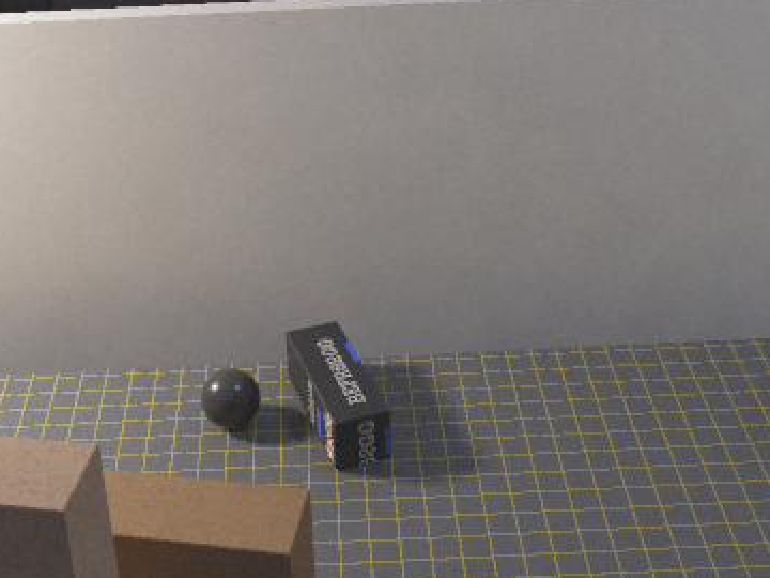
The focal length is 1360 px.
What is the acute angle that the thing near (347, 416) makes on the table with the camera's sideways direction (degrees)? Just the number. 70
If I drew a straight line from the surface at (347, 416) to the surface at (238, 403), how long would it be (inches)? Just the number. 3.3
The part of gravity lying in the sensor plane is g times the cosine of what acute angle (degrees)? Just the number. 33
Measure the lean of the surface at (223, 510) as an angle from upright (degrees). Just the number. 90
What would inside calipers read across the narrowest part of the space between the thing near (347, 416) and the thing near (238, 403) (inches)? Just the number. 1.2
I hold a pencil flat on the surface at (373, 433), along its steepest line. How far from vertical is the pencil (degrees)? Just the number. 0
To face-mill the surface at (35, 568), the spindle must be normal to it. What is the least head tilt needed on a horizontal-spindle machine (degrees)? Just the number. 0
